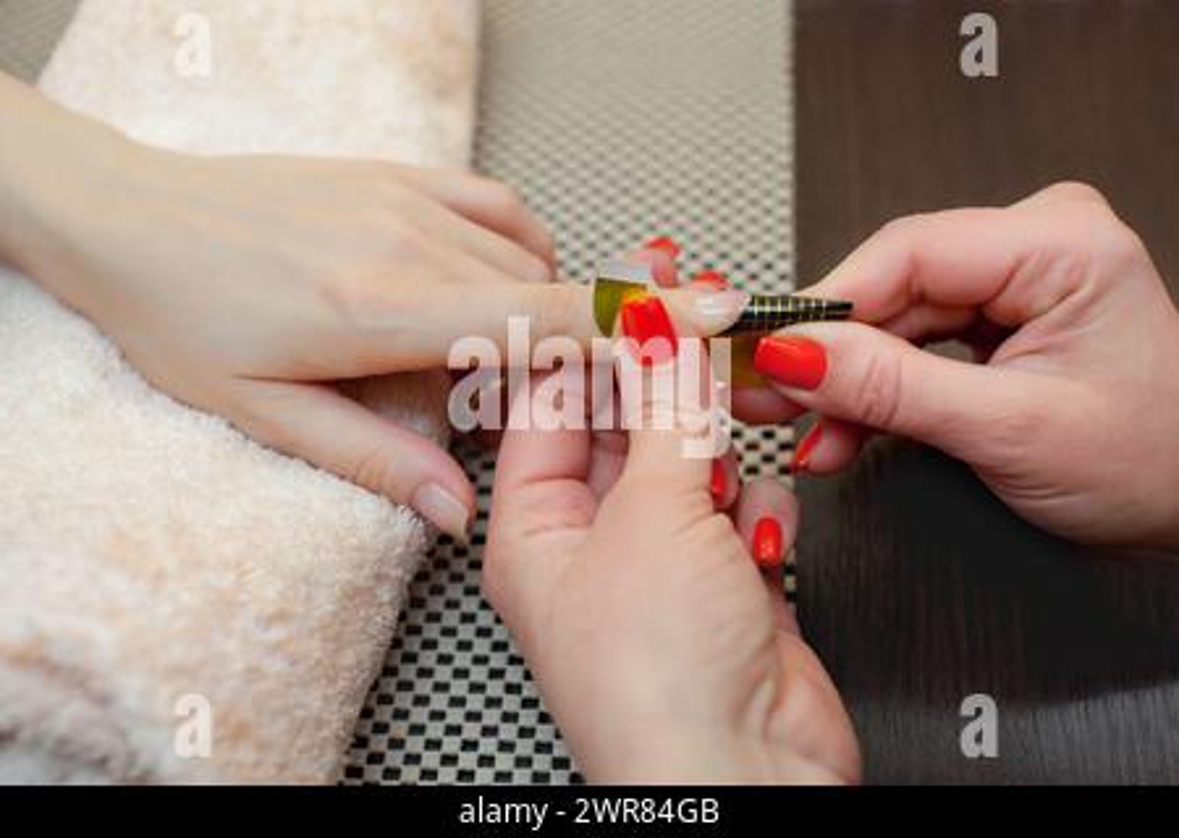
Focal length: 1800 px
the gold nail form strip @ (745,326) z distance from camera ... 40.9 cm
